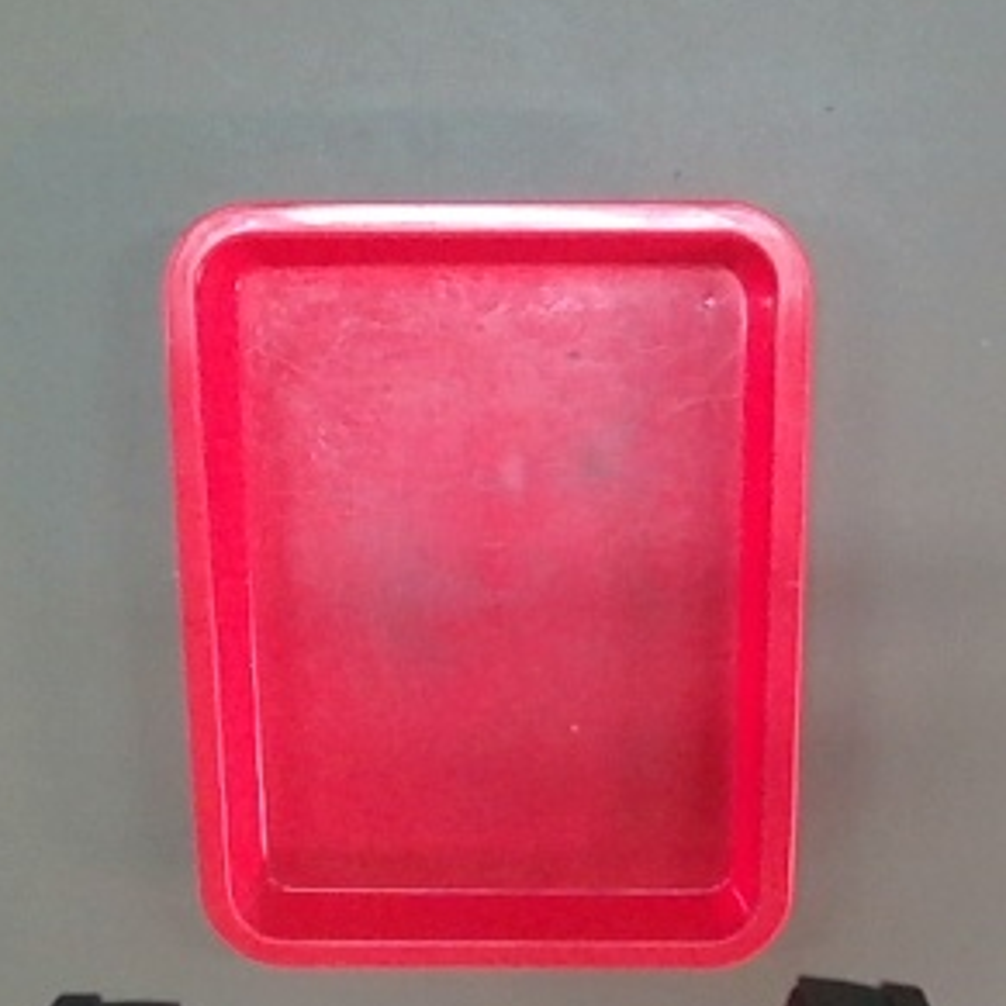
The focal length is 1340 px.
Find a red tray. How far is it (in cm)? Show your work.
Location: (492, 440)
Opposite edges: (489, 205), (489, 962)
Apparent size = 962 − 205 = 757 px
True size ≈ 33.1 cm
Depth = focal length × true size / apparent size = 1340 × 33.1 / 757 = 58.6 cm
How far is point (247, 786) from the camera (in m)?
0.61
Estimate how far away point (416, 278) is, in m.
0.57
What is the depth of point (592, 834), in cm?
62.0
